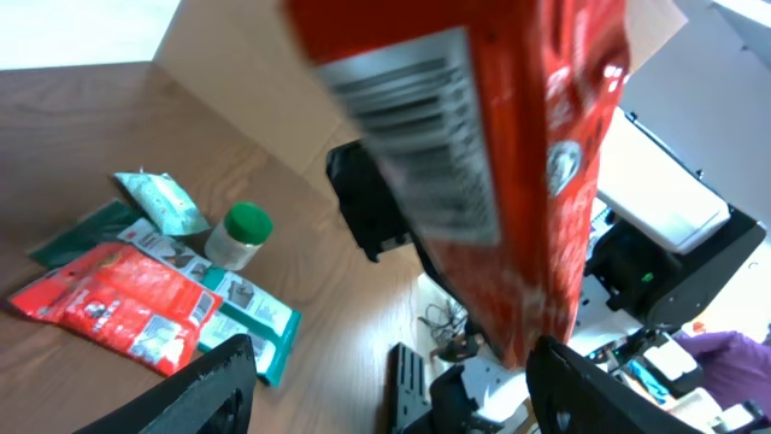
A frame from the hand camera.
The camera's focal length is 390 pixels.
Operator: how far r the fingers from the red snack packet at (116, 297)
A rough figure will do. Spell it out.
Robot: forty-one centimetres
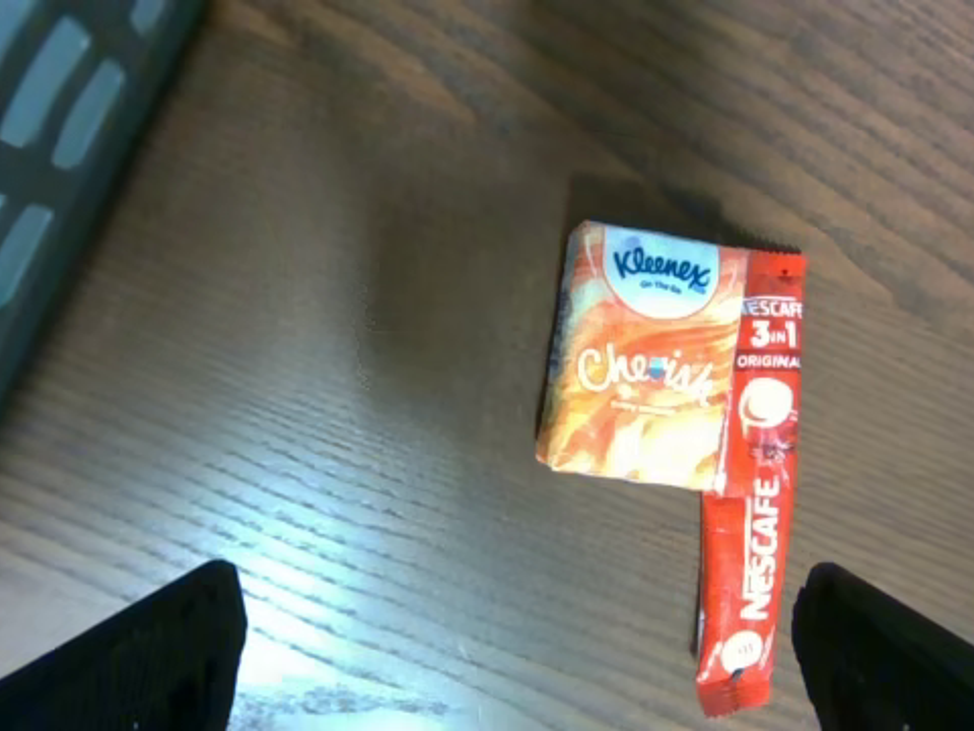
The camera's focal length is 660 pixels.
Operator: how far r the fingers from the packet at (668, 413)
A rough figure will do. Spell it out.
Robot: eleven centimetres
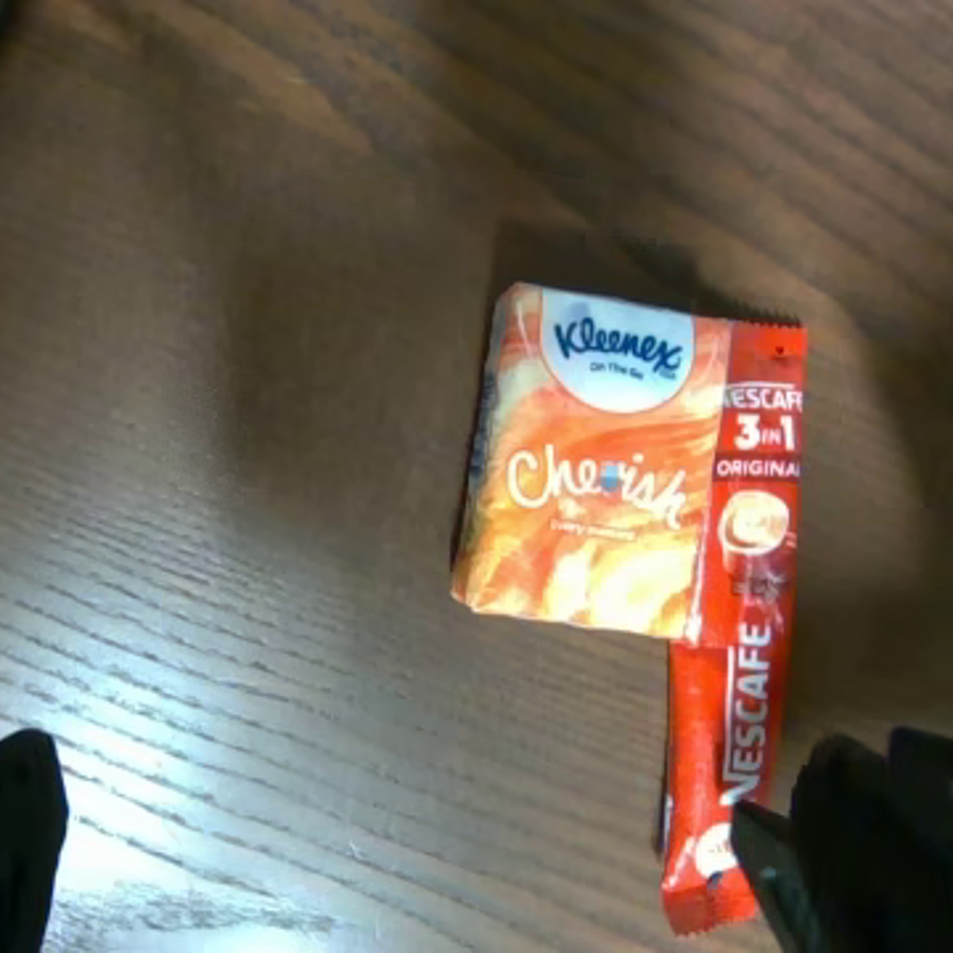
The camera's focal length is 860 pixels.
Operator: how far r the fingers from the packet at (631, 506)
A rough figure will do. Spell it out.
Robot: eleven centimetres
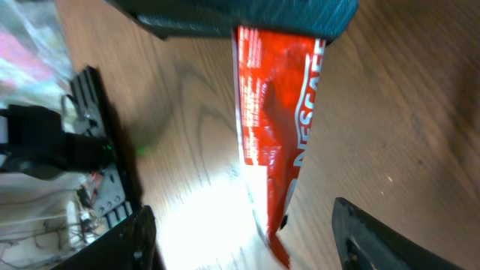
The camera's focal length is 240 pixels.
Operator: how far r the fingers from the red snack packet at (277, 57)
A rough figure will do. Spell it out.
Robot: six centimetres
